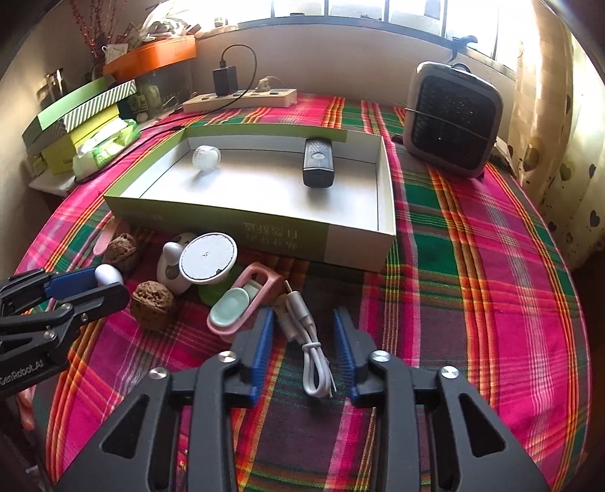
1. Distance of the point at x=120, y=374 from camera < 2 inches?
no
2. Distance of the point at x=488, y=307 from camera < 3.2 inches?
no
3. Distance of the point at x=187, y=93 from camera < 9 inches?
no
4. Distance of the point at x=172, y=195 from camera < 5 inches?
no
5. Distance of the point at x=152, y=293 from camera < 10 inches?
yes
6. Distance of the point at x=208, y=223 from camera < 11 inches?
yes
